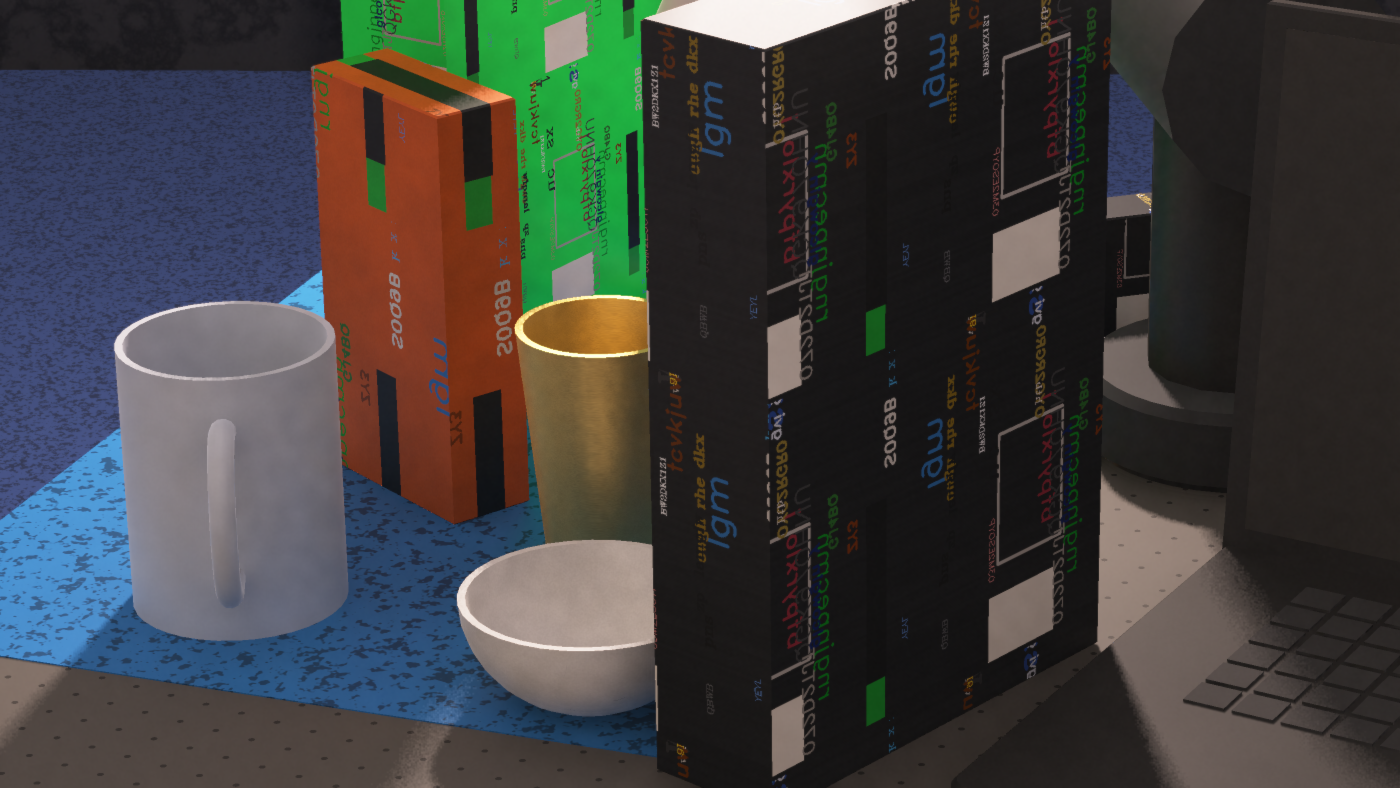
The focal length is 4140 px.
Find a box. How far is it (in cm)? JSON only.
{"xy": [423, 280], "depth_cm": 164.9}
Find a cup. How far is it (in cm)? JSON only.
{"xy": [589, 416], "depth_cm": 158.7}
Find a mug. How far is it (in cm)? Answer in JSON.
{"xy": [232, 469], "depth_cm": 152.4}
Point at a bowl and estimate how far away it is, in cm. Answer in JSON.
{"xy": [566, 614], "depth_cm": 156.1}
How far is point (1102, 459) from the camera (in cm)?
173.1
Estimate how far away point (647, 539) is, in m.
1.619
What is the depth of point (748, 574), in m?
1.412
